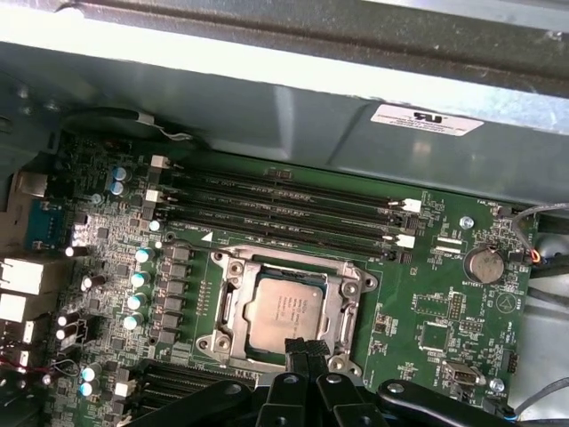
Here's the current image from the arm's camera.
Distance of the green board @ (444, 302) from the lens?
21.4 cm
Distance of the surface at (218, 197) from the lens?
21.7 cm
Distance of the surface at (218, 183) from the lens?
21.7 cm
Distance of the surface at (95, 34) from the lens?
7.0 cm
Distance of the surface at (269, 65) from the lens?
6.8 cm
